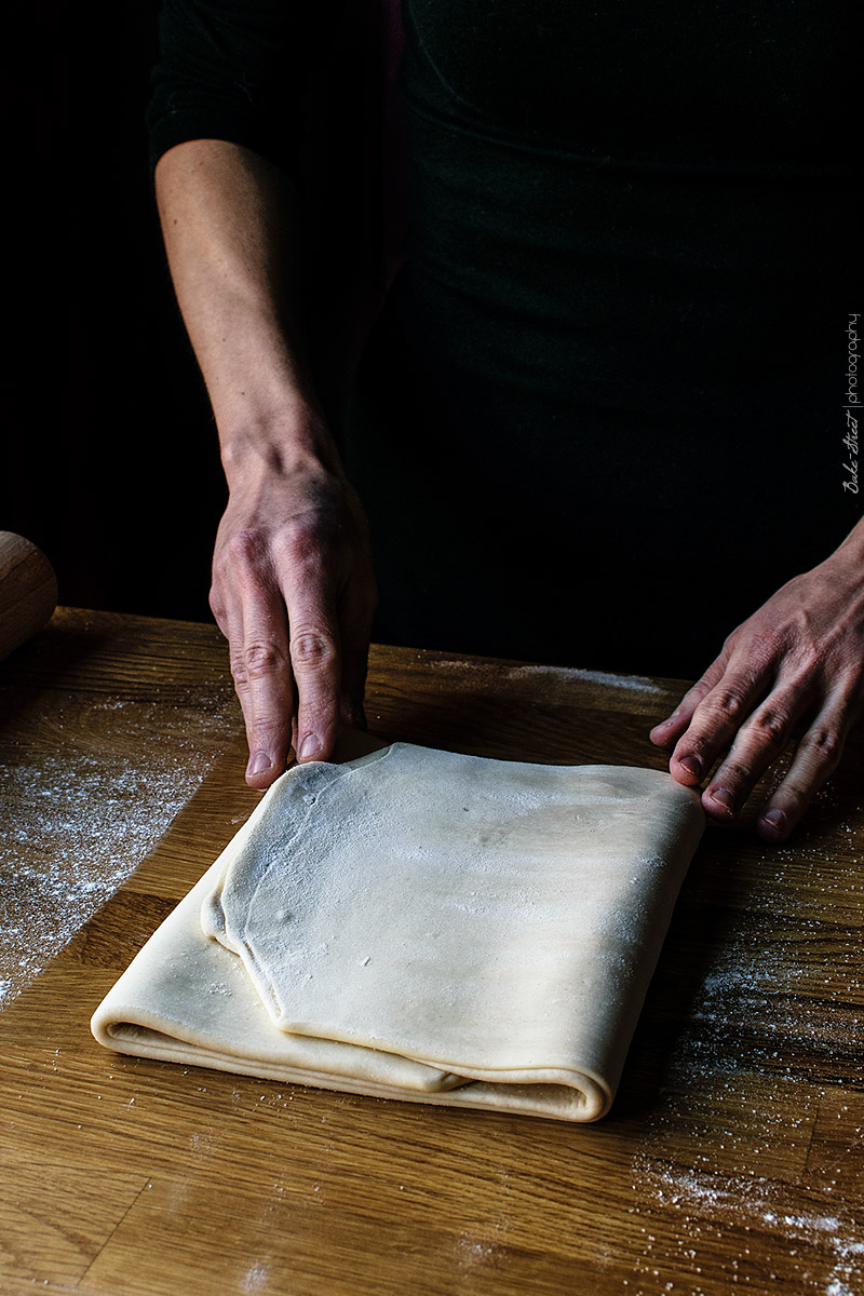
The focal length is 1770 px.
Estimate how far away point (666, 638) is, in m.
1.044
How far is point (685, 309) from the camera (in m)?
0.964
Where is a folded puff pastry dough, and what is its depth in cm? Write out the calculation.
Pixel: (423, 934)
Opposite edges: (103, 1002), (677, 882)
Span in the image = sqrt((677 - 103)**2 + (1002 - 882)**2) = 586 px
Actual span ~ 24.0 cm
Distance = focal length * actual span / span in the image = 1770 * 24.0 / 586 = 72.5 cm
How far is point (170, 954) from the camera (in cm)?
72.7
